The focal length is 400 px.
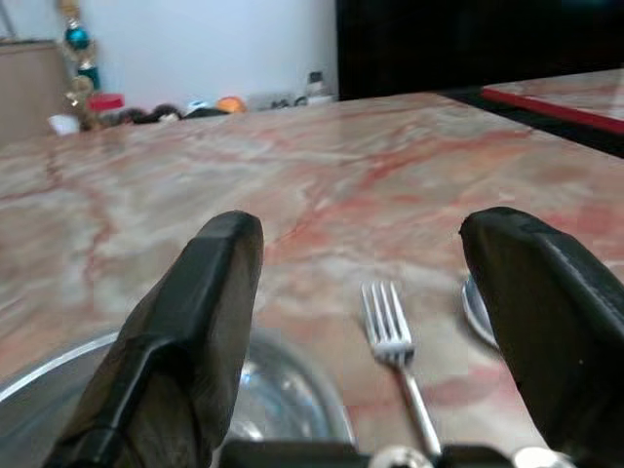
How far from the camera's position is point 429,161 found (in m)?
0.480

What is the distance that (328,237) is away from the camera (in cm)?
33.3

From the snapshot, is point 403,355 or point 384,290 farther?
point 384,290

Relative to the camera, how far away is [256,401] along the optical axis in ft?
0.583

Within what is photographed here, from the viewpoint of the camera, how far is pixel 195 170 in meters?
0.519

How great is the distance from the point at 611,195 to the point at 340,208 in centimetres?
25.2

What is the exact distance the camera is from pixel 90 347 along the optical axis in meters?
0.169

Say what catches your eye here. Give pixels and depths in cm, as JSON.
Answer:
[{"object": "fork", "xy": [390, 331], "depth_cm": 22.6}]

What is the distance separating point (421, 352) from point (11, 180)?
595 mm

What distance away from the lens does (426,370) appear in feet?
0.663

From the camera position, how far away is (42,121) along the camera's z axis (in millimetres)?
1010

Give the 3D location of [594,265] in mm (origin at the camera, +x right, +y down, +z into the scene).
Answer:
(48, 6, 67)

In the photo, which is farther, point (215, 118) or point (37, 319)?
point (215, 118)

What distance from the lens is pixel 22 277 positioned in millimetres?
312

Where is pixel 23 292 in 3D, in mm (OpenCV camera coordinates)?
(-215, 46, 293)

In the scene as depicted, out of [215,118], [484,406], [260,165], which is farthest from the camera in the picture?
[215,118]

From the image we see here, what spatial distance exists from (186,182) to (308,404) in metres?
0.374

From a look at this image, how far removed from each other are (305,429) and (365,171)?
0.353 meters
